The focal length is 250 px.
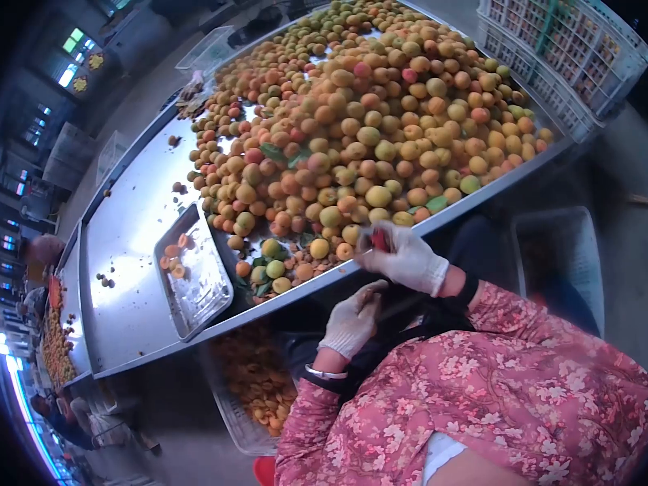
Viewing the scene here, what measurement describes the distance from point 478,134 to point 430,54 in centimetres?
22.6

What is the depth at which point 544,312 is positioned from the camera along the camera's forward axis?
23.1 centimetres

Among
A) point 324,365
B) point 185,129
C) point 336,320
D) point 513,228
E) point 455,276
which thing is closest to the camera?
point 455,276

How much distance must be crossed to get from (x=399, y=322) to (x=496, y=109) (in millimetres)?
598

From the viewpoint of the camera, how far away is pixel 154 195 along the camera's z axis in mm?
807

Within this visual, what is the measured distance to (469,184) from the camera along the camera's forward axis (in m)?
0.45

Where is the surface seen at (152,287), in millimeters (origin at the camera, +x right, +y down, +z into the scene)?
(-622, 165, 732)

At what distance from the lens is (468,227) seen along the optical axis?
43.8cm

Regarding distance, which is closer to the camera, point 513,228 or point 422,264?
point 422,264

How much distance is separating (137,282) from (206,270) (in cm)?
42.5

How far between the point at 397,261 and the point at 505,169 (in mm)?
393

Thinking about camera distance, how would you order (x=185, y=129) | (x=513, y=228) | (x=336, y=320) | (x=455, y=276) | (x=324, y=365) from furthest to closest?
1. (x=185, y=129)
2. (x=513, y=228)
3. (x=336, y=320)
4. (x=324, y=365)
5. (x=455, y=276)

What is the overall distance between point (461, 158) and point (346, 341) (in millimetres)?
435

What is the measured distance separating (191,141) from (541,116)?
1.18m

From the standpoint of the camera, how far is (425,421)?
17.5 cm

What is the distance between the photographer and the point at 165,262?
680 millimetres

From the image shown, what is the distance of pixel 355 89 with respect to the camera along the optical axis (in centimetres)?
48.1

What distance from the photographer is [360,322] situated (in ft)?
1.17

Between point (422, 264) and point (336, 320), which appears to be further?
point (336, 320)

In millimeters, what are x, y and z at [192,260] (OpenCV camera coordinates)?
(-392, 54, 667)

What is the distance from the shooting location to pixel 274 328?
2.333 feet

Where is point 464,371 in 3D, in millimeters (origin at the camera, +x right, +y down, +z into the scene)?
(150, 142, 213)
